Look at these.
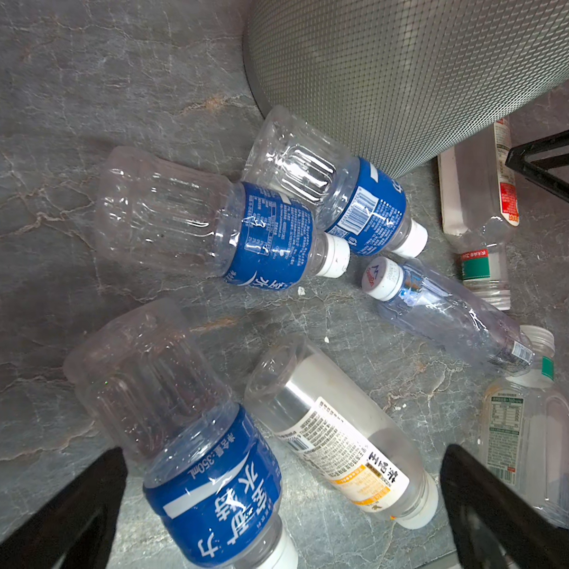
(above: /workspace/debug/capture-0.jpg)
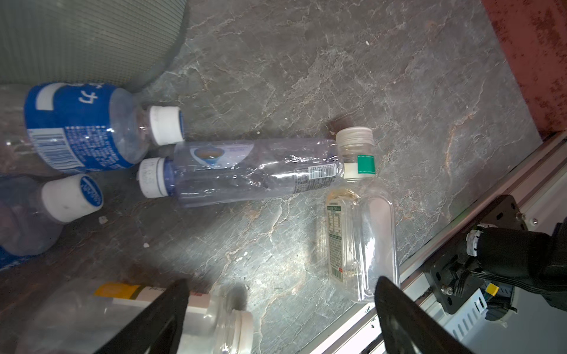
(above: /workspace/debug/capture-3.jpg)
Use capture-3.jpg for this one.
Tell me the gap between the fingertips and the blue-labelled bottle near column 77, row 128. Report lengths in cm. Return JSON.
{"answer_cm": 16.3}

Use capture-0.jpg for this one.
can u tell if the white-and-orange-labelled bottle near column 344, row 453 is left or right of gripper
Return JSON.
{"answer": "right"}

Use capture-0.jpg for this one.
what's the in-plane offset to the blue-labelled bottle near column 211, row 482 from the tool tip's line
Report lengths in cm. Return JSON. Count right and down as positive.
{"right_cm": -3.2, "down_cm": 5.9}

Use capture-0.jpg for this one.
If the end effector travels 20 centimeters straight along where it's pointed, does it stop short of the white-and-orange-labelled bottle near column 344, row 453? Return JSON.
{"answer": false}

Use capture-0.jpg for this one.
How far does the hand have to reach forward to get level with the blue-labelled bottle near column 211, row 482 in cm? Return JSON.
{"answer_cm": 3.4}

